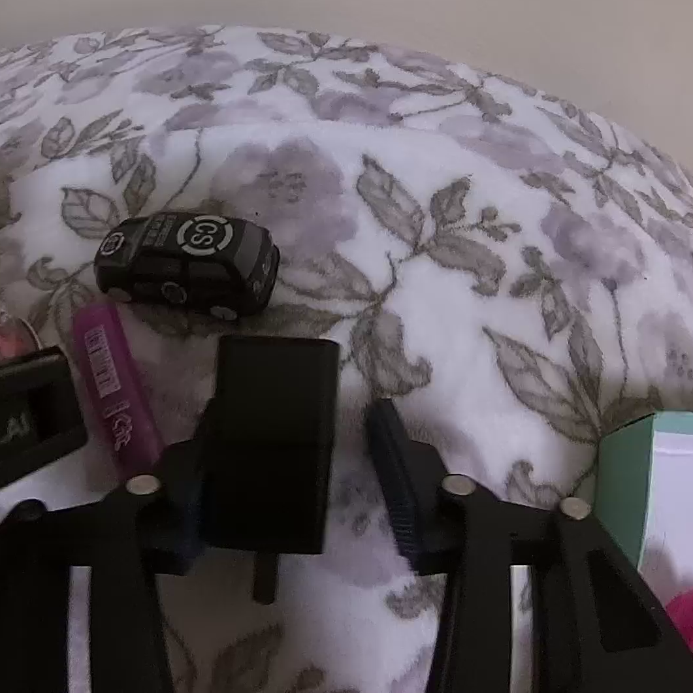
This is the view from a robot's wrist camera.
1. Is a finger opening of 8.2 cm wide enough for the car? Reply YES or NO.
YES
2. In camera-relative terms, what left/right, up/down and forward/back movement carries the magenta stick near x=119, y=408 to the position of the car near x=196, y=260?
Right 2.4 cm / up 4.8 cm / forward 1.1 cm
